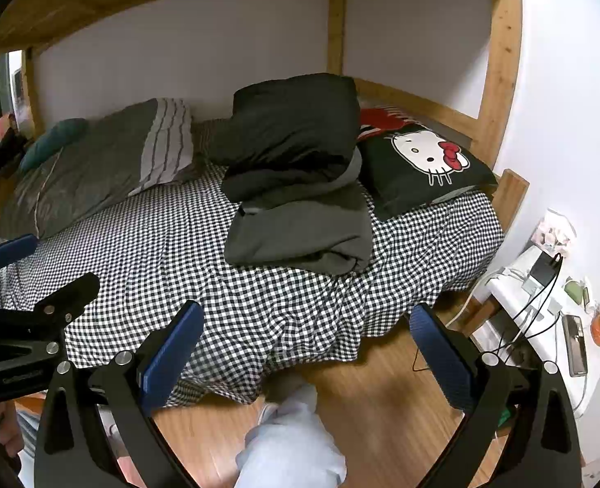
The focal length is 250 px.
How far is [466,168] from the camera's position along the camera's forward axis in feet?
2.01

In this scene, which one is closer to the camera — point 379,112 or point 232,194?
point 232,194

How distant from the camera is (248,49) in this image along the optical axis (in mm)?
1062

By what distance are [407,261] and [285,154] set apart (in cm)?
38.3

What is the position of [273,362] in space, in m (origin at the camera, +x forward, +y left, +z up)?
(0.473, 0.056, -0.242)

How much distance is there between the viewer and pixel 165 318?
0.45 meters

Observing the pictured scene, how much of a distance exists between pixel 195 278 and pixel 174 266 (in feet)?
0.21

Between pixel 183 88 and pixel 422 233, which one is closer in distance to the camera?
pixel 422 233

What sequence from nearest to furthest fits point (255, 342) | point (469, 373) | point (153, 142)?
1. point (469, 373)
2. point (255, 342)
3. point (153, 142)

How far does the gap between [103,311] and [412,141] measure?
97.3 cm

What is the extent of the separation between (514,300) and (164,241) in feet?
2.78

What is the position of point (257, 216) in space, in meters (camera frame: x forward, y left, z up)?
(0.552, 0.095, 0.060)

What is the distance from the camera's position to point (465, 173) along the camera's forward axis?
607 millimetres

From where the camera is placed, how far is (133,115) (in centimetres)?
94.7

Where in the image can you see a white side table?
[541,341]

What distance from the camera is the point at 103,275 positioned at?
0.48 metres

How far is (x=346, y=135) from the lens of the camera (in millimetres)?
392

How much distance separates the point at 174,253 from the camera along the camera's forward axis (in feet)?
1.79
